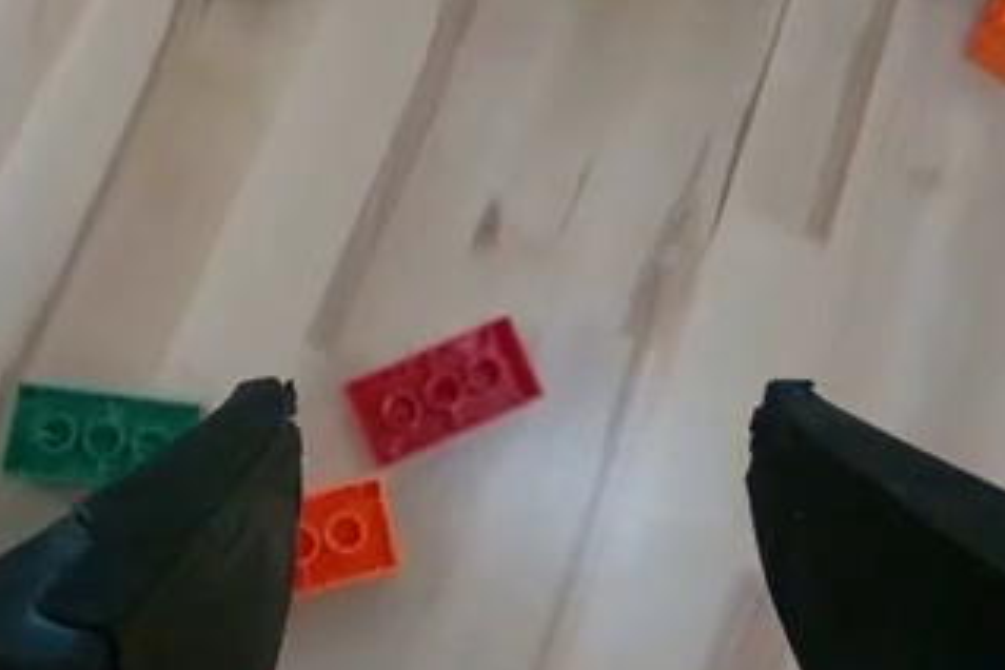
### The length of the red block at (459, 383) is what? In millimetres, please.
64mm or so.

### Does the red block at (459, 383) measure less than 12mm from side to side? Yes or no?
No

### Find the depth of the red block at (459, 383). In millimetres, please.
The depth is 358mm.

